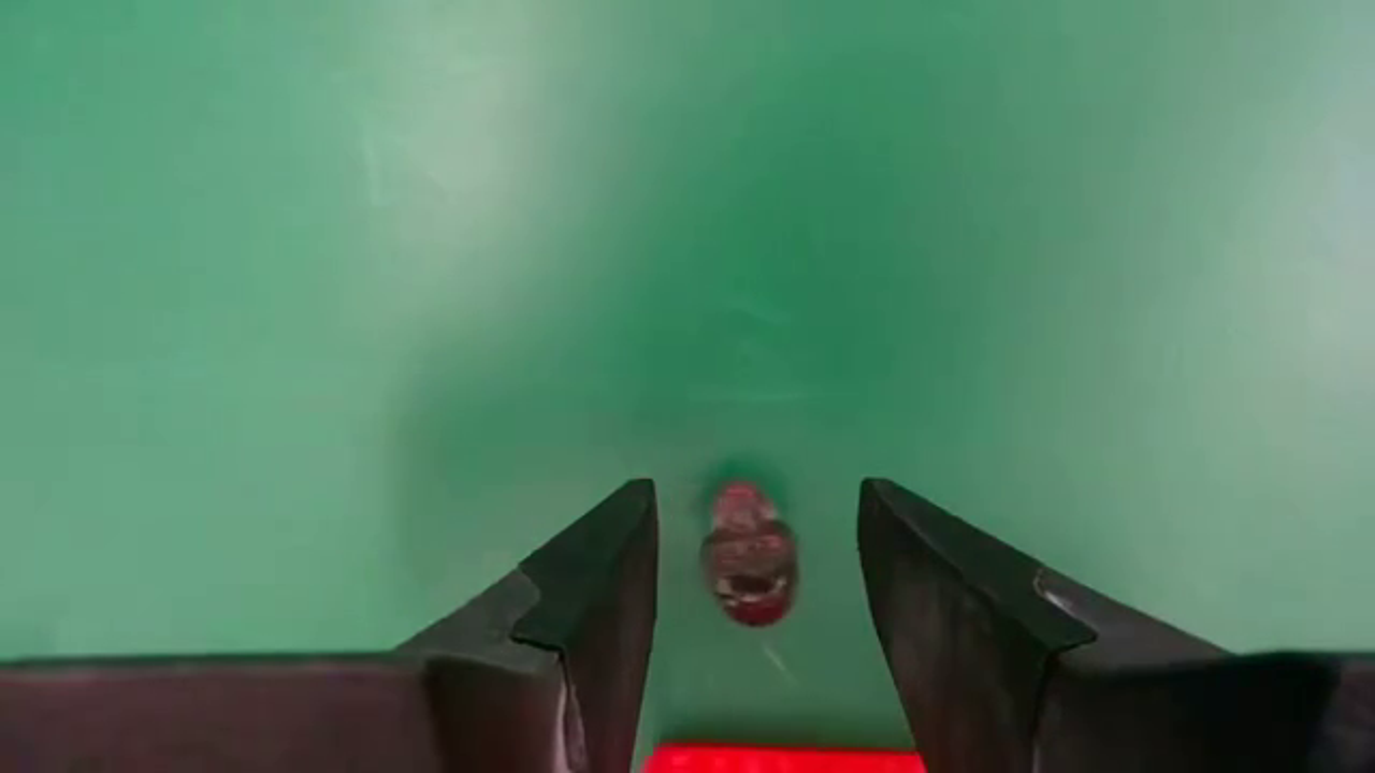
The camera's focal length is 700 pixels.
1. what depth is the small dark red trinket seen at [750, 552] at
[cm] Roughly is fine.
Its depth is about 11 cm.
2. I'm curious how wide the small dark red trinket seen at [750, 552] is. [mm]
It measures about 16 mm.
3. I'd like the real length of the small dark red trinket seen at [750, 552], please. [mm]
Around 24 mm, longest side.
